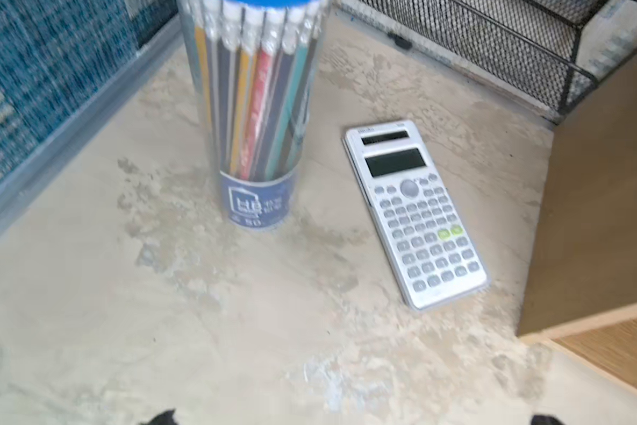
The estimated length of the white calculator is 170 millimetres.
